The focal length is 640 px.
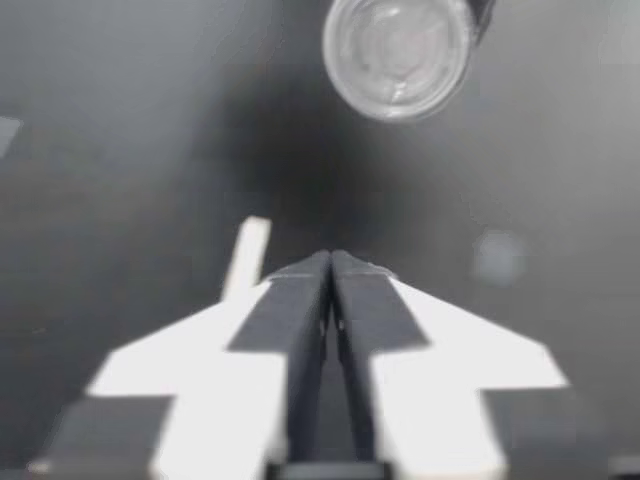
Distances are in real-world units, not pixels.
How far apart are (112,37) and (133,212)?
0.094m

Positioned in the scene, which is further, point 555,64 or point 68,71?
point 555,64

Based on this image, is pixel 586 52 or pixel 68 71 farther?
pixel 586 52

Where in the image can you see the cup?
(399, 51)

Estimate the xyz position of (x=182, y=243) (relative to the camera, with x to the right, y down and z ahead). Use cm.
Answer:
(-6.1, 0.3, 24.8)

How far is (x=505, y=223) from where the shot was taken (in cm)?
29.1

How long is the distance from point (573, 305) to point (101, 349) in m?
0.191

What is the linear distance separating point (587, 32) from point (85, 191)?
11.89 inches

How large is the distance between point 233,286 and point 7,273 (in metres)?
0.078

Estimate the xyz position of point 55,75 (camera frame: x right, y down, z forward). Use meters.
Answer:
(-0.122, -0.069, 0.273)

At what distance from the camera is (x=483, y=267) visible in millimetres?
275

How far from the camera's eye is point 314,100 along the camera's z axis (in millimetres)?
303

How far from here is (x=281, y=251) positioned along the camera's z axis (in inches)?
9.97

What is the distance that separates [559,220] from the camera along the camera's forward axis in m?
0.299

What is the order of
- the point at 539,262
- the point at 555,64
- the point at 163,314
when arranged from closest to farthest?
the point at 163,314, the point at 539,262, the point at 555,64

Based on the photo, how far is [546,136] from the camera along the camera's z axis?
32.9 centimetres

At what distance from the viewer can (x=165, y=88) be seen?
28.5 cm

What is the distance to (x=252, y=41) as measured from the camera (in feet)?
1.023
